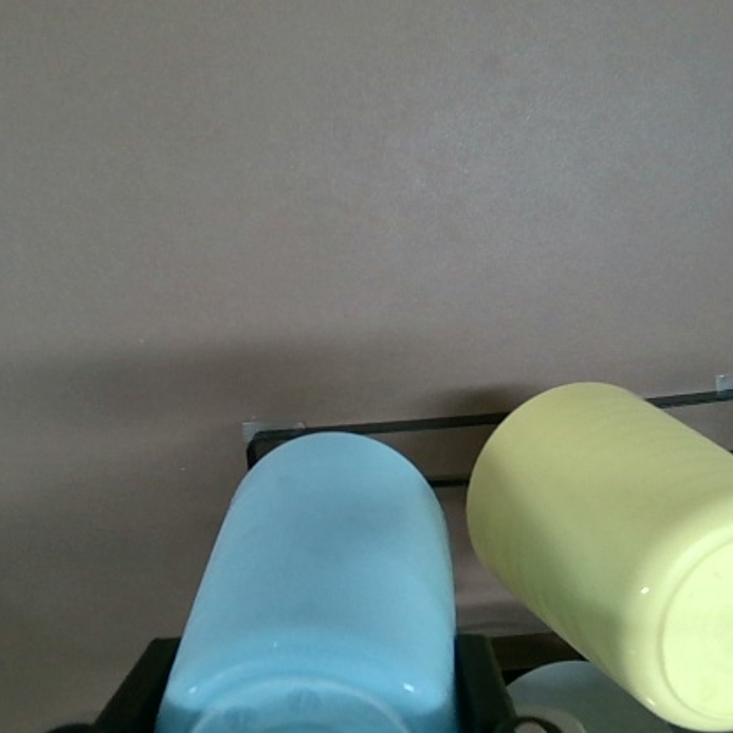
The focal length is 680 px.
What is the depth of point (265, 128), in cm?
27.4
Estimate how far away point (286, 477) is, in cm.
18.0
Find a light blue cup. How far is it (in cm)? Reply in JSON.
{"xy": [309, 709], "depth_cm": 11.5}
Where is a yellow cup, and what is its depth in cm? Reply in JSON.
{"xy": [691, 576], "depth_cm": 13.8}
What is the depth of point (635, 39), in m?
0.270
